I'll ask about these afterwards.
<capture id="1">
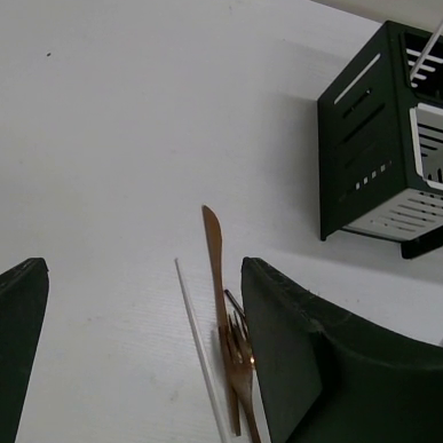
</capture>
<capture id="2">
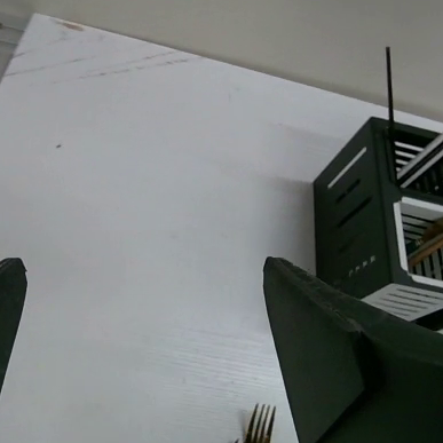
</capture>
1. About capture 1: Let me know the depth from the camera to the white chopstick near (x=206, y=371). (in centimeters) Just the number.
39.1
